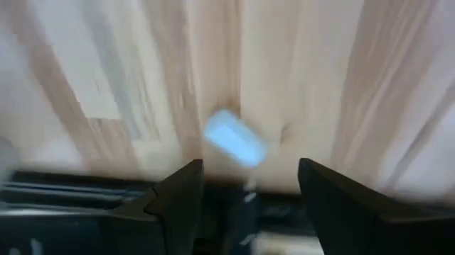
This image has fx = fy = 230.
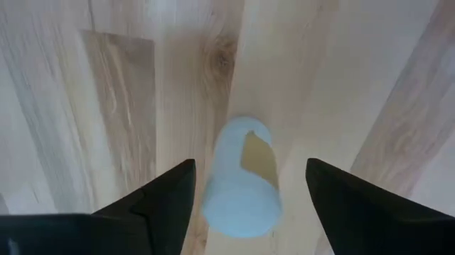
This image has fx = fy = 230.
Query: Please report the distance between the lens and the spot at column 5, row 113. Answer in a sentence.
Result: The depth is 153 mm.
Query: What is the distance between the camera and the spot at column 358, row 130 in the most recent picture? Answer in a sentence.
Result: I'd estimate 141 mm.
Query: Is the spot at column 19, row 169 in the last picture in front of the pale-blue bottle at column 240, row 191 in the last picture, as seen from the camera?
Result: No
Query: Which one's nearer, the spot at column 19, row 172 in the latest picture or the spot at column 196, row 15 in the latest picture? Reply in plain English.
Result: Looks like the spot at column 196, row 15 in the latest picture.
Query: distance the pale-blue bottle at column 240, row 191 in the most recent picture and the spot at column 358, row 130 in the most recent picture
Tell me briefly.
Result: Estimated: 94 mm.
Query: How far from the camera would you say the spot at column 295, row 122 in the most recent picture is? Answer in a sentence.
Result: The spot at column 295, row 122 in the most recent picture sits about 142 mm away.
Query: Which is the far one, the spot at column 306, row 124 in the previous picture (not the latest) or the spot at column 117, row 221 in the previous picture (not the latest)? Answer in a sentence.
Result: The spot at column 306, row 124 in the previous picture (not the latest) sits farther back.
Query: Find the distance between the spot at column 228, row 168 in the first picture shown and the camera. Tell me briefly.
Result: About 294 mm from the camera.
